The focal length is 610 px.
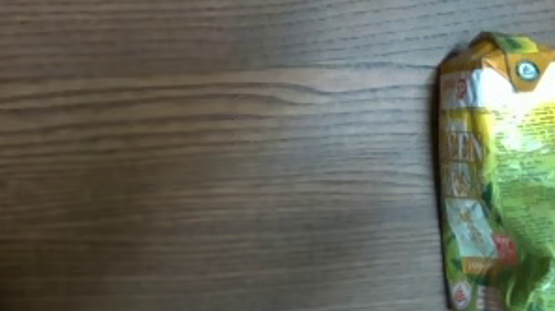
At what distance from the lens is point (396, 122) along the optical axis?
299mm

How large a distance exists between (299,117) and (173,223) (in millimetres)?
80

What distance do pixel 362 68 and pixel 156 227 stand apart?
126mm

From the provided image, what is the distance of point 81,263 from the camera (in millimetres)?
310

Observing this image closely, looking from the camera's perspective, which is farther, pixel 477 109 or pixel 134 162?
pixel 134 162

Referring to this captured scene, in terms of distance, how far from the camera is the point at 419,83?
0.973 feet

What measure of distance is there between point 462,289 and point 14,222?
0.709 feet

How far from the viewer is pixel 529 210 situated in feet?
0.803

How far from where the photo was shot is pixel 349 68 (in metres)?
0.298

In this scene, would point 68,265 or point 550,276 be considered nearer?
point 550,276

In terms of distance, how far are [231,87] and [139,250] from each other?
9.1 centimetres

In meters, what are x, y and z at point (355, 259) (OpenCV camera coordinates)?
(0.040, 0.053, 0.305)

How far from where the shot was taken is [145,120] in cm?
30.4

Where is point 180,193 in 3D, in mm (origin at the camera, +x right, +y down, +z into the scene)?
(-45, 19, 306)

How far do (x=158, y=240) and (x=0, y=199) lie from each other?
0.241 feet

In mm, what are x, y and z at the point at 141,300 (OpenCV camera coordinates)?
(-65, 72, 311)

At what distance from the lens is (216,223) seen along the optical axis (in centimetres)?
30.6

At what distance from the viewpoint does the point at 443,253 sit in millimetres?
303

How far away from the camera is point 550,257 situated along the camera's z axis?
24.0cm

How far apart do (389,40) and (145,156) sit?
129 millimetres
